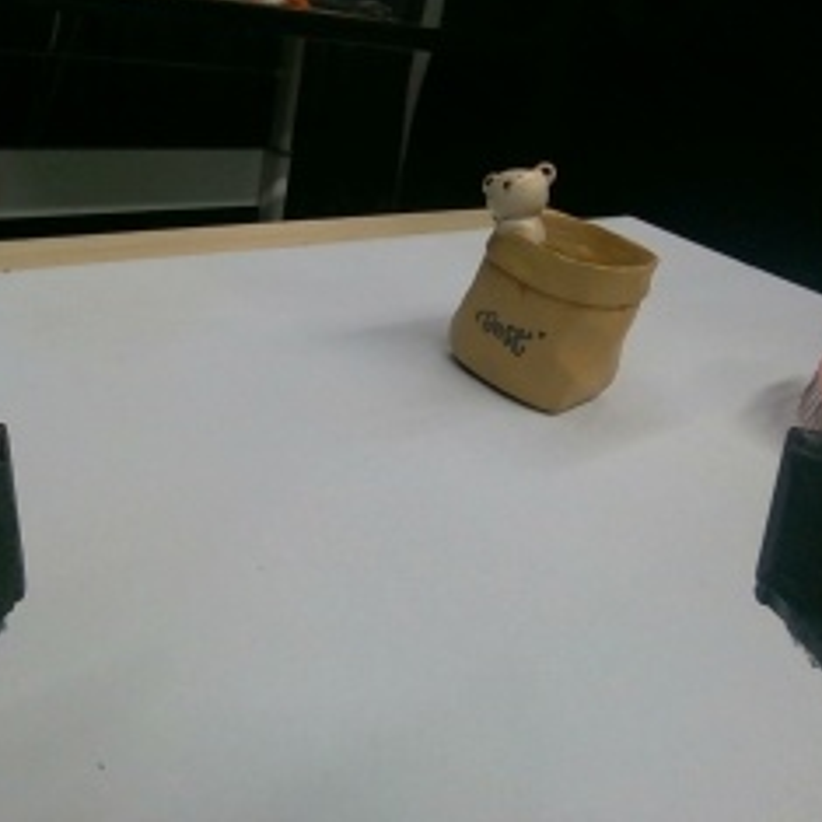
**Question:** Quick one: is the small tan pouch under 3 centimeters wide? Write 1 for yes and 0 for no.
**Answer:** 0

**Question:** From the camera, how far is the small tan pouch in cm? Number only.
**Answer:** 34.7

